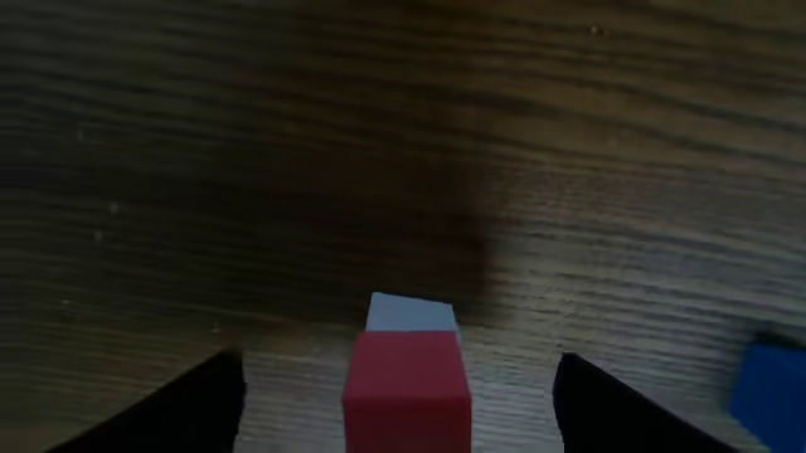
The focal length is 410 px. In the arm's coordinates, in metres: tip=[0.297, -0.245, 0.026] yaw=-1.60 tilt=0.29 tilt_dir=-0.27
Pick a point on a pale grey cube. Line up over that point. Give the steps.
Pale grey cube: at (412, 312)
Going straight down, the gripper lands at: (395, 378)
Gap right in the picture ≈ 0.005 m
Gap up in the picture ≈ 0.006 m
Picture right, in the arm's axes = (cos(yaw), sin(yaw)) = (cos(-1.60), sin(-1.60)) = (-0.029, -1.000)
Picture up, in the arm's axes = (-sin(yaw), cos(yaw)) = (1.000, -0.029)
Move = gap right * picture right + gap up * picture up = 0.005 * (-0.029, -1.000) + 0.006 * (1.000, -0.029) = (0.006, -0.005) m
Target = tip + move = (0.297, -0.245) + (0.006, -0.005) = (0.303, -0.250) m
Length of the move = sqrt(0.006^2 + (-0.005)^2) = 0.008 m
Lined up already (within 0.02 m)? 0.008 < 0.02, so yes
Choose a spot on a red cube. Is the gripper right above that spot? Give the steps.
Red cube: at (408, 393)
Going straight down, the gripper lands at: (395, 378)
Gap right in the picture ≈ 0.003 m
Gap up in the picture ≈ 0.006 m, after correcting for the viewing angle (in raw pixels, the point is below the landing spot)
Picture right, in the arm's axes = (cos(yaw), sin(yaw)) = (cos(-1.60), sin(-1.60)) = (-0.029, -1.000)
Picture up, in the arm's axes = (-sin(yaw), cos(yaw)) = (1.000, -0.029)
Move = gap right * picture right + gap up * picture up = 0.003 * (-0.029, -1.000) + 0.006 * (1.000, -0.029) = (0.006, -0.003) m
Target = tip + move = (0.297, -0.245) + (0.006, -0.003) = (0.303, -0.248) m
Length of the move = sqrt(0.006^2 + (-0.003)^2) = 0.007 m
Lined up (within 0.02 m)? 0.007 < 0.02, so yes
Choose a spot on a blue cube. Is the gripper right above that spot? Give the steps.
Blue cube: at (768, 390)
Going straight down, the gripper lands at: (395, 378)
Gap right in the picture ≈ 0.113 m
Gap up in the picture ≈ -0.019 m
Picture right, in the arm's axes = (cos(yaw), sin(yaw)) = (cos(-1.60), sin(-1.60)) = (-0.029, -1.000)
Picture up, in the arm's axes = (-sin(yaw), cos(yaw)) = (1.000, -0.029)
Move = gap right * picture right + gap up * picture up = 0.113 * (-0.029, -1.000) + (-0.019) * (1.000, -0.029) = (-0.022, -0.112) m
Target = tip + move = (0.297, -0.245) + (-0.022, -0.112) = (0.275, -0.357) m
Length of the move = sqrt((-0.022)^2 + (-0.112)^2) = 0.114 m
Lined up (within 0.02 m)? 0.114 >= 0.02, so no
